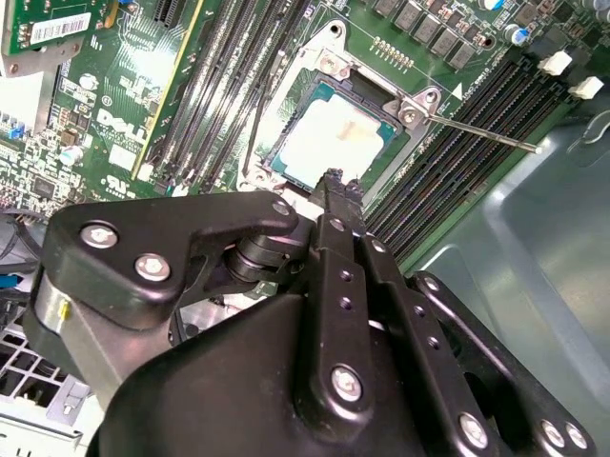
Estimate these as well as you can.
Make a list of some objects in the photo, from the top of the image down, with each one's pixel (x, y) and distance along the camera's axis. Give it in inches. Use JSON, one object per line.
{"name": "green circuit board", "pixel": [35, 24], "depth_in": 4.7}
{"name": "white plastic connector", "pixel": [555, 65], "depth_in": 6.2}
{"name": "white plastic connector", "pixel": [586, 89], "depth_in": 6.4}
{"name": "green motherboard", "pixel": [158, 98], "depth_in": 7.5}
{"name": "green circuit board", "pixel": [115, 104], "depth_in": 7.6}

